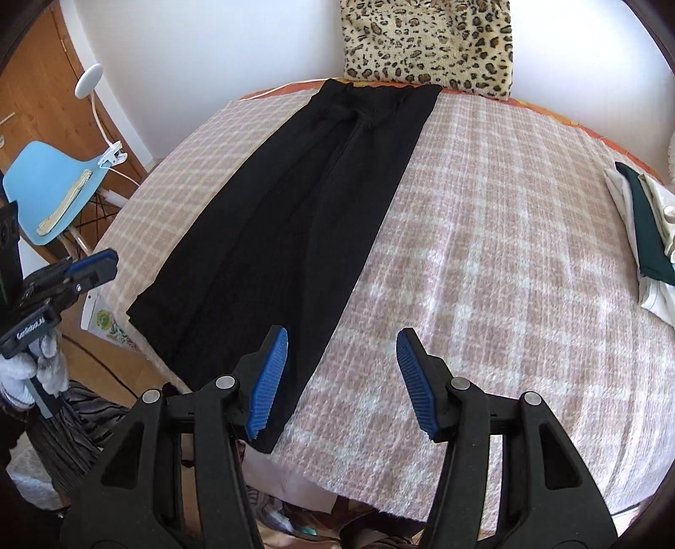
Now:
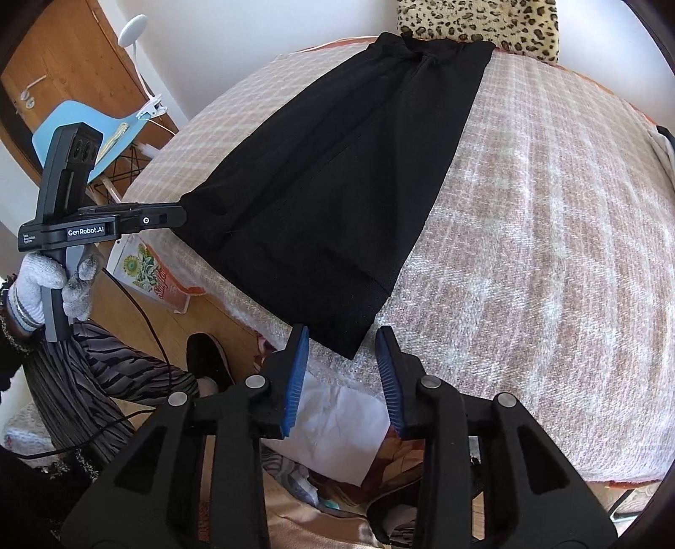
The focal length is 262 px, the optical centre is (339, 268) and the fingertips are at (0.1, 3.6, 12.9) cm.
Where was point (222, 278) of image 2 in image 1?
[179, 379]
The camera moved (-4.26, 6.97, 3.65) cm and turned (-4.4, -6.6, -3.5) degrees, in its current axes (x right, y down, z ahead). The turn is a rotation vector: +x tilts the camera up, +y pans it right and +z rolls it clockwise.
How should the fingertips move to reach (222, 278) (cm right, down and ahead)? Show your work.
Same point in image 1: (179, 379)
Lens distortion: too large to triangulate
Depth ≈ 17.9 cm
Right of the camera ≈ -8.6 cm
Down from the camera ≈ 0.7 cm
Offset = (right, down, depth) − fingertips = (-8.6, 0.7, 17.9) − (0.1, 3.6, 12.9) = (-8.7, -2.9, 5.0) cm
Is that point where the fingertips would close? no
